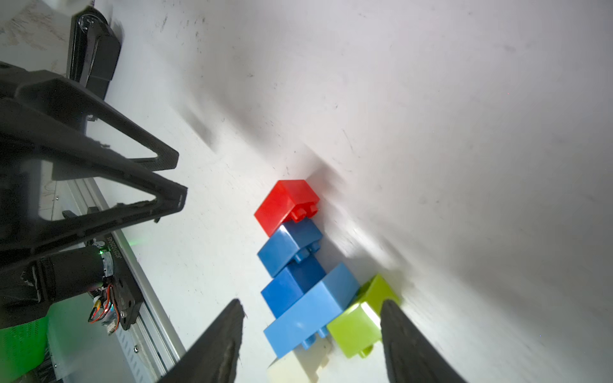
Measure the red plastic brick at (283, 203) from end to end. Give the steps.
Real size ≈ 4.2 cm
Endpoints: (255, 217), (312, 190)
Apparent size = √((312 - 255)² + (217 - 190)²) = 63 px
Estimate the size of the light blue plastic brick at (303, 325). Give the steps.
Real size ≈ 7.0 cm
Endpoints: (274, 351), (355, 279)
Apparent size = √((355 - 274)² + (351 - 279)²) = 108 px
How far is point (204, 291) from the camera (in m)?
0.223
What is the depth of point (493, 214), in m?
0.105
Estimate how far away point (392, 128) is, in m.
0.124
